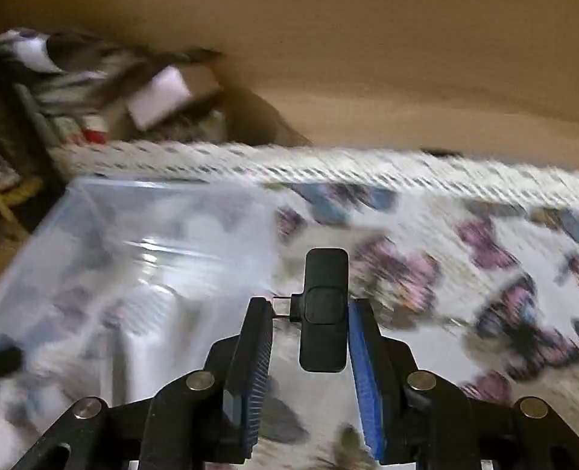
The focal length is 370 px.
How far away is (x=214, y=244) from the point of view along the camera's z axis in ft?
0.965

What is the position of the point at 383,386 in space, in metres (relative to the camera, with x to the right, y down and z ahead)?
(0.021, 0.034, 0.077)

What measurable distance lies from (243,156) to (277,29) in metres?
0.135

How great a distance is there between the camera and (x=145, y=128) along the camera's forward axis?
1.150ft

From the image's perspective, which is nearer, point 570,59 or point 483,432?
point 483,432

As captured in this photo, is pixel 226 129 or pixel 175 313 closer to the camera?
pixel 175 313

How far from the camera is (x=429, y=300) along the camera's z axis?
0.775 ft

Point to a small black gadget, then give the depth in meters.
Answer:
(324,317), 0.123 meters

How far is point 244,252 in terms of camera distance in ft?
0.942

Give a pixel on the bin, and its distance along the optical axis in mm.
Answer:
(123, 255), 299 mm

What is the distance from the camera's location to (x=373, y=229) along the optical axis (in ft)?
0.940

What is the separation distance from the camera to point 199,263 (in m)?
0.284

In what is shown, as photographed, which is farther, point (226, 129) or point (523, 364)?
point (226, 129)

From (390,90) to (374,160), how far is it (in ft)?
0.285

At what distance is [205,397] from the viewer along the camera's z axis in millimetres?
74

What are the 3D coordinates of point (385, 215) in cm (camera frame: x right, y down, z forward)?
(7.8, -1.6, 29.5)

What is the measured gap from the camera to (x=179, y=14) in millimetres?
332

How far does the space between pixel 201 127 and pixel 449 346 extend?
11.38 inches

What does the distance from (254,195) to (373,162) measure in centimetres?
10.7
